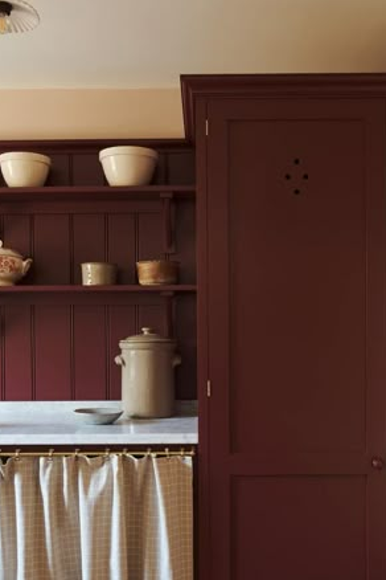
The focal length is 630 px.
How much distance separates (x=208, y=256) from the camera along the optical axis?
2.23 meters

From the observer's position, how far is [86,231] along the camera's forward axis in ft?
9.60

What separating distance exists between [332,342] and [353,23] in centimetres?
126

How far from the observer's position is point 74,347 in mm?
2877

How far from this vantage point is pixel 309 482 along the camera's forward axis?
2175 millimetres

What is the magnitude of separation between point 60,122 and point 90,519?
1.82 metres

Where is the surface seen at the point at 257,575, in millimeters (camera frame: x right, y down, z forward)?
(227, 1009, 2161)

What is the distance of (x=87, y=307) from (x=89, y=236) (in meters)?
0.33

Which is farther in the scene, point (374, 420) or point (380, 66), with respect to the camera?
point (380, 66)

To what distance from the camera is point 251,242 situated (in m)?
2.24

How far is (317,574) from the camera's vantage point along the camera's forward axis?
216 cm

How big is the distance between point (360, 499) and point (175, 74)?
198cm

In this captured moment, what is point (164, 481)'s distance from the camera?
2147 millimetres

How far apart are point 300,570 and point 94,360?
128 centimetres

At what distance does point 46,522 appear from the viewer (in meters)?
2.15

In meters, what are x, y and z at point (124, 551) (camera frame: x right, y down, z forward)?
(-0.24, 0.90, 2.12)

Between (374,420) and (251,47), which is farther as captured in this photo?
(251,47)

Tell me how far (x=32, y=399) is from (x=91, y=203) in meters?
0.94

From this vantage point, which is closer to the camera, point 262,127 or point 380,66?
point 262,127

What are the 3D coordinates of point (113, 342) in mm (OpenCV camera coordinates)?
(-365, 241, 2874)

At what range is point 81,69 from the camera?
113 inches
